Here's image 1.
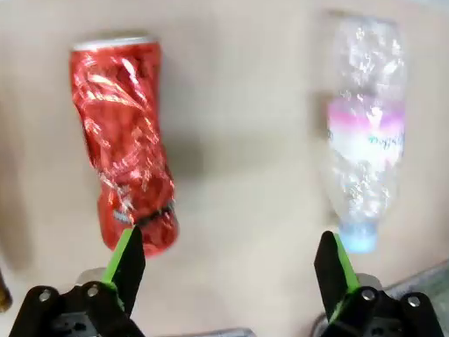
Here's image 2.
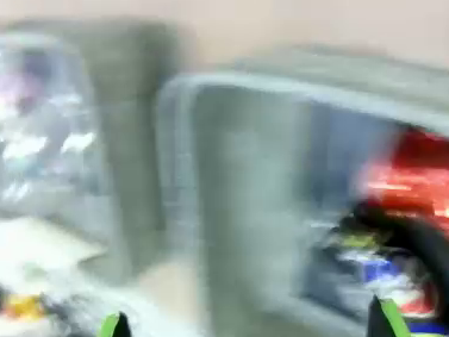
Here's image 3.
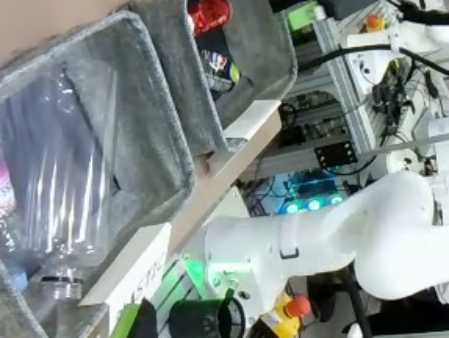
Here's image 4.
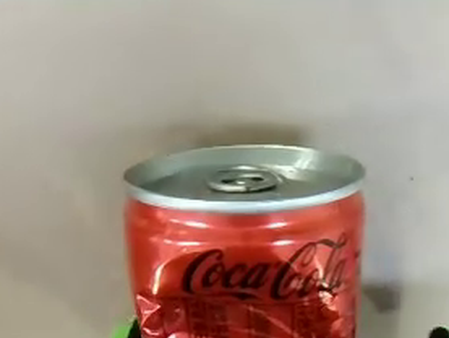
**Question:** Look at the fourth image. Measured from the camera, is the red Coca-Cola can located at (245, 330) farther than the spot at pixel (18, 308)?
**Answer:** no

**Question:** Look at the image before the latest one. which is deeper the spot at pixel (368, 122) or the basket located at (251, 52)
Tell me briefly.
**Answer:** Farther: the spot at pixel (368, 122)

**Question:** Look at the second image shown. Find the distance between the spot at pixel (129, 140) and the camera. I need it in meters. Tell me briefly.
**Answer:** Close to 0.318 m.

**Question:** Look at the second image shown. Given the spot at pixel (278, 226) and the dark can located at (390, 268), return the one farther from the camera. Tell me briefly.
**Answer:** The spot at pixel (278, 226) lies farther out.

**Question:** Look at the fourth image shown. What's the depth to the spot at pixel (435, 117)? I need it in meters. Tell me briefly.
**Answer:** Around 0.150 m.

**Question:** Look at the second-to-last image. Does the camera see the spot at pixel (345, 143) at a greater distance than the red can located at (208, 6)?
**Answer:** yes

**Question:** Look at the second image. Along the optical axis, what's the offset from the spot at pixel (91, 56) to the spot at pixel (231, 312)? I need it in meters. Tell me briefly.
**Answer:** Around 0.055 m deeper.

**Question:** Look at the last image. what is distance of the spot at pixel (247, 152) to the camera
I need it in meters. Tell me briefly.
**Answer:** About 0.132 m.

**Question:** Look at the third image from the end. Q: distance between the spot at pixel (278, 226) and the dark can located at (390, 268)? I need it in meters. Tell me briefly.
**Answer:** Somewhere around 0.097 m.

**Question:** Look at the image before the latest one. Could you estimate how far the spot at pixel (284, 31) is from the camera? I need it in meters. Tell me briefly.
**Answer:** Close to 0.908 m.

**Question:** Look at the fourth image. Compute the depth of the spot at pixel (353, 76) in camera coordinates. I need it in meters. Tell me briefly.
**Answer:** It's about 0.147 m away.

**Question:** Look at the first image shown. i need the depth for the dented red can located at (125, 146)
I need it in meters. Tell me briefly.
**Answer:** It's about 0.156 m away.

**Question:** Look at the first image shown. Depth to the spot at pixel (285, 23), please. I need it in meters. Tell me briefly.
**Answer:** The depth is 0.194 m.

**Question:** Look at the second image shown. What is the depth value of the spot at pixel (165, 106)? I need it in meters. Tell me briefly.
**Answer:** About 0.345 m.

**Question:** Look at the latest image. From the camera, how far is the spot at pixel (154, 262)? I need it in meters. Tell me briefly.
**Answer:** 0.110 m or so.

